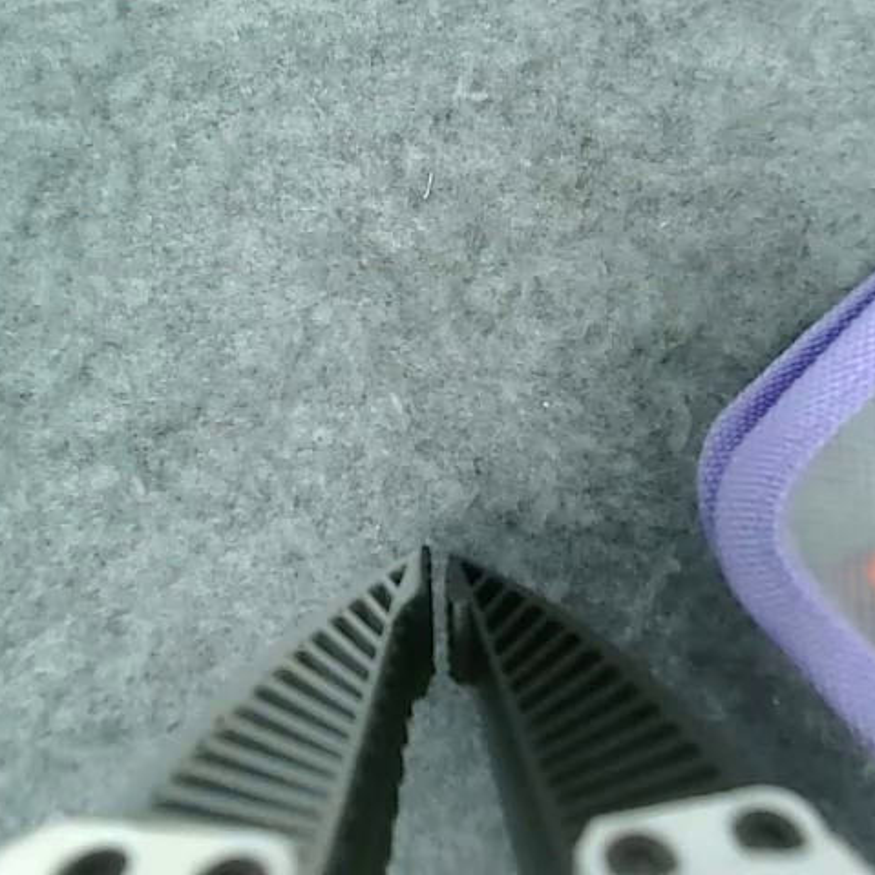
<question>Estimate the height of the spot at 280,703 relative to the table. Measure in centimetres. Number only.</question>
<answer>5.5</answer>
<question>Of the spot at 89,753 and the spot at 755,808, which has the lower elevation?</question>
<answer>spot at 89,753</answer>
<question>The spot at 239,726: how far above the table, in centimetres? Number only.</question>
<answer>5.8</answer>
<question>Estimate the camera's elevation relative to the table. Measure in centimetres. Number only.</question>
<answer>15.6</answer>
